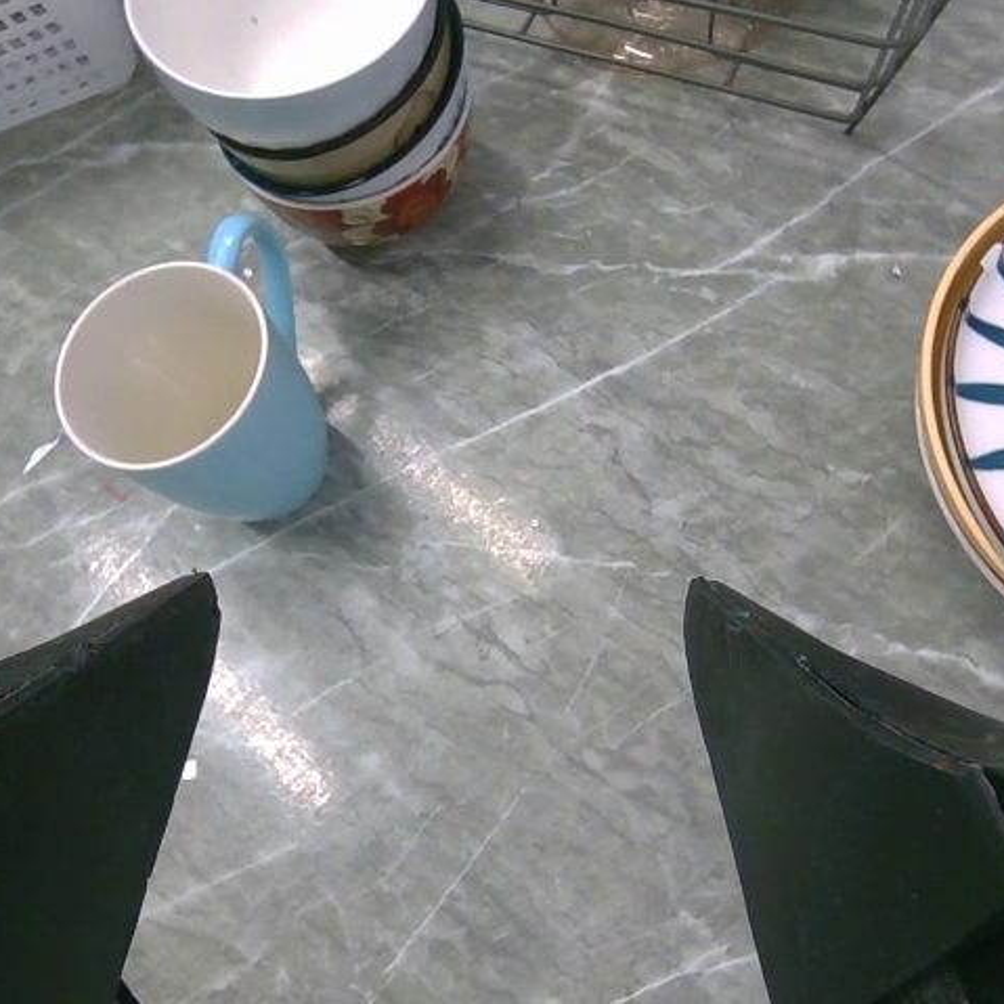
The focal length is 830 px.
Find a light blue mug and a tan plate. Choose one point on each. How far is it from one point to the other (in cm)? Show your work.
Light blue mug: pixel (181, 384), depth: about 34.7 cm
Tan plate: pixel (965, 506), depth: about 28.0 cm
Offset in the image plane: about 29.6 cm
Depth offset = 34.7 - 28.0 = 6.7 cm
Total distance = sqrt(offset in the image plane^2 + depth offset^2) = sqrt(29.6^2 + 6.7^2) = 30.3 cm
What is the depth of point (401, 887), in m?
0.324
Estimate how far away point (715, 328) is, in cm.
37.7
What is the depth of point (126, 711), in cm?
11.3
